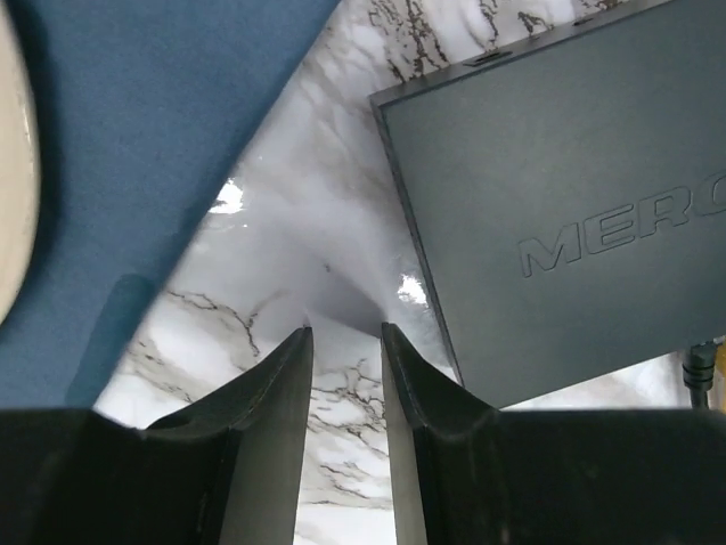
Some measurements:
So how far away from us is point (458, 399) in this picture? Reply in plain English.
Roughly 0.084 meters.
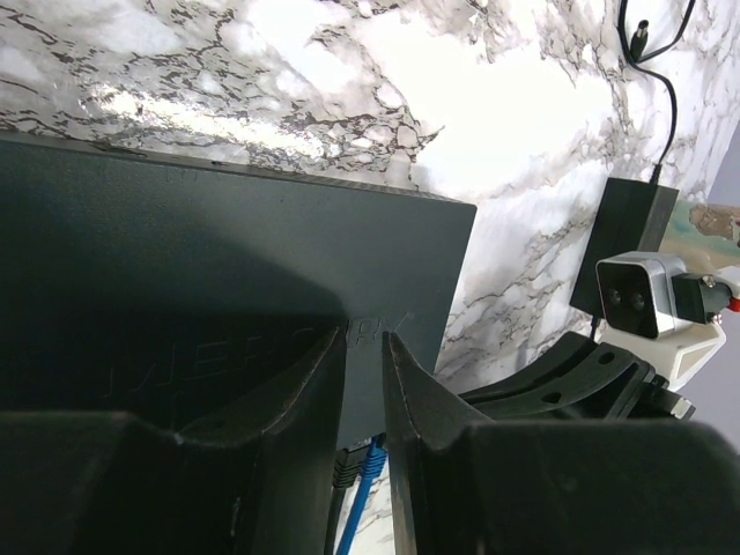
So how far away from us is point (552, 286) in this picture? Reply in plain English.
Roughly 0.329 meters.
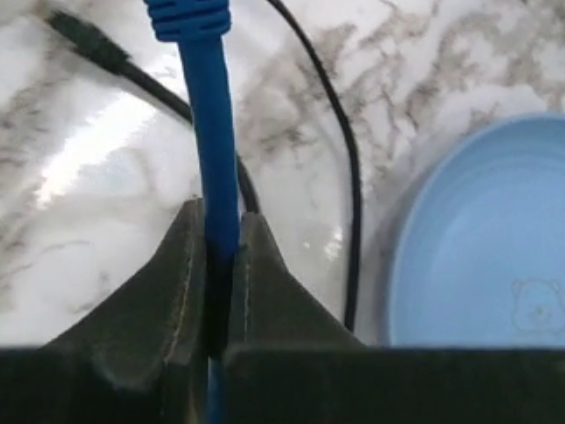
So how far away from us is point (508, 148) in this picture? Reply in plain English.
Roughly 0.334 meters.
